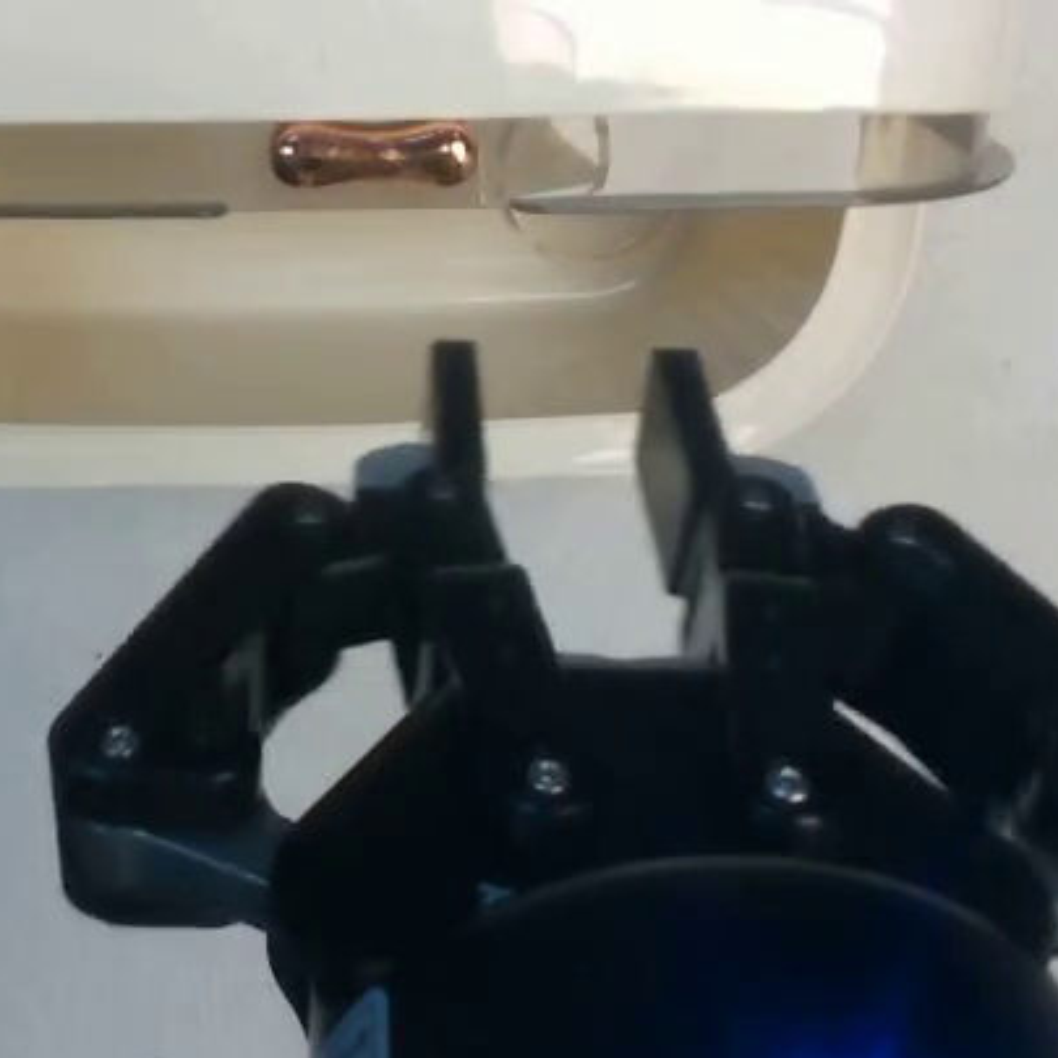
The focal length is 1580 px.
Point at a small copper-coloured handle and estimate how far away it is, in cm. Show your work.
Location: (312, 155)
Edge pixels: (272, 154), (476, 154)
Size in pixels = 476 - 272 = 204 px
Physical size ≈ 4.4 cm
Distance = focal length * physical size / size in pixels = 1580 * 4.4 / 204 = 34.1 cm
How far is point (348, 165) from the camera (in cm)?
34.0
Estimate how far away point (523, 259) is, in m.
0.61
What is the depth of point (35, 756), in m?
0.70
